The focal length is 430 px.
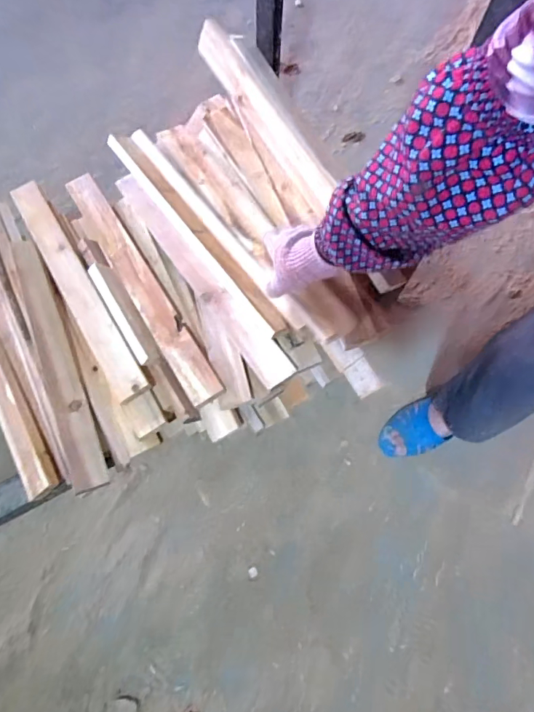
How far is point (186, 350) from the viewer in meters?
0.65

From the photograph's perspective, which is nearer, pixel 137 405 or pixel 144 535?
pixel 137 405

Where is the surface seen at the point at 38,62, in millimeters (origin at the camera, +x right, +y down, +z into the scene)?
(-641, -822, 1202)

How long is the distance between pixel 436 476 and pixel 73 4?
5.395ft

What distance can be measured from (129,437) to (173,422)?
74 mm

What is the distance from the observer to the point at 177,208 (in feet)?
2.33

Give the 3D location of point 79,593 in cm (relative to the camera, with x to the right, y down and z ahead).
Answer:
(-32.5, 41.1, 76.8)

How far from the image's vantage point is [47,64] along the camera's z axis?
1198mm

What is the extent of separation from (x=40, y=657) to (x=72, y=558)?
14.7 cm

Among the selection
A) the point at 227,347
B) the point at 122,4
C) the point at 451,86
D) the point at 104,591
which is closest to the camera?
the point at 451,86

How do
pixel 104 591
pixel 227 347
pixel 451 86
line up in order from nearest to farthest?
pixel 451 86 → pixel 227 347 → pixel 104 591

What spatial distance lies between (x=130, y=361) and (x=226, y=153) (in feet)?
1.26

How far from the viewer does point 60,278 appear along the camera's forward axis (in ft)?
2.32

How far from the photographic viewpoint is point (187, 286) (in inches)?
28.09

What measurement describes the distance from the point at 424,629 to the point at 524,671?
17.1 centimetres

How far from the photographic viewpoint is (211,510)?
82.9cm

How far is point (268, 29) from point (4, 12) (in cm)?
107.1

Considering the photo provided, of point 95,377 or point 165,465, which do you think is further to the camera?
point 165,465

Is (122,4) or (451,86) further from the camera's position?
(122,4)

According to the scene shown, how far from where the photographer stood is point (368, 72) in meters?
1.24

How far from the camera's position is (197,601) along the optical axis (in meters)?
0.77

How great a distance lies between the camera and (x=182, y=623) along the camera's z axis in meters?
0.76

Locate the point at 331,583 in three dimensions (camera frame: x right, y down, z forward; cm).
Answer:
(11.5, 40.7, 78.4)
